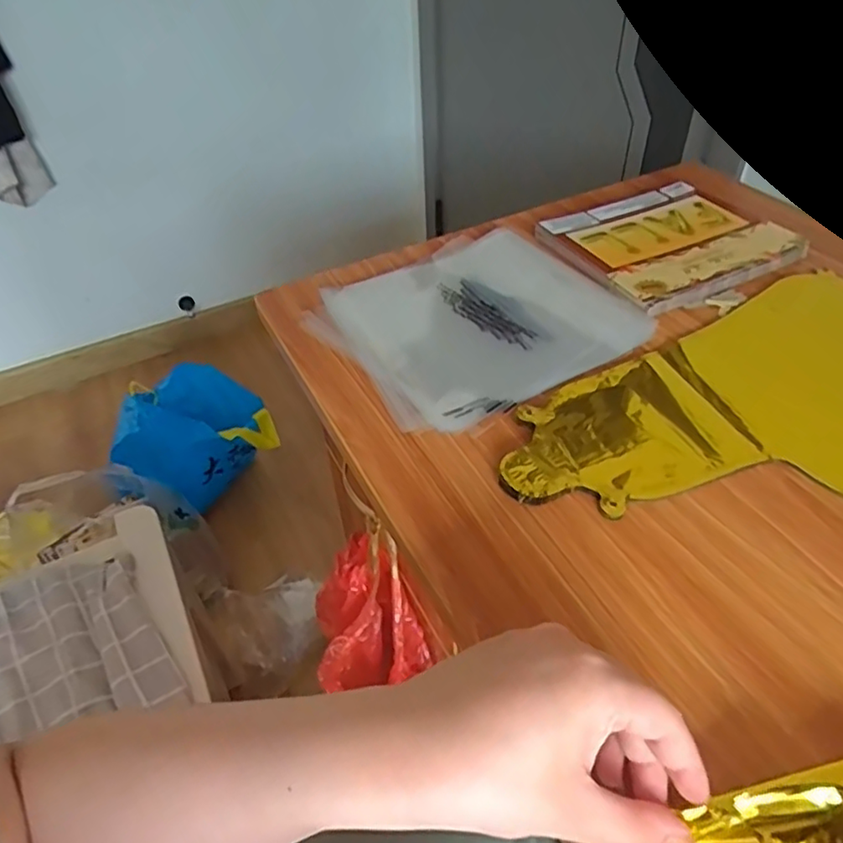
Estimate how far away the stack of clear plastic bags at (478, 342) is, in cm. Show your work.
Opposite edges: (305, 318), (653, 331)
Real size ≈ 29.4 cm
Size in the image = √((653 - 305)² + (331 - 318)²) = 348 px
Focal length ≈ 620 px
Depth = focal length · real size / size in the image = 620 · 29.4 / 348 = 52.4 cm
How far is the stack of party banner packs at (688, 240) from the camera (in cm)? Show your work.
Opposite edges: (536, 228), (807, 247)
Real size ≈ 26.1 cm
Size in the image = √((807 - 536)² + (247 - 228)²) = 272 px
Depth = focal length · real size / size in the image = 620 · 26.1 / 272 = 59.5 cm
